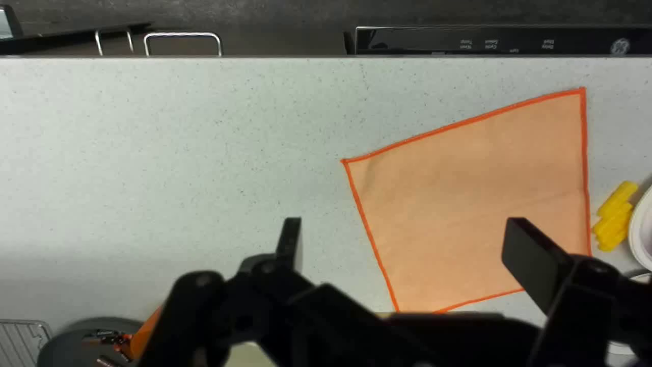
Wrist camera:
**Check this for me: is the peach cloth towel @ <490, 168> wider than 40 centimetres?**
no

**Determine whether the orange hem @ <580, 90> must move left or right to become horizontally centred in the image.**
left

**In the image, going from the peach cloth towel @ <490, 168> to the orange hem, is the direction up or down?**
up

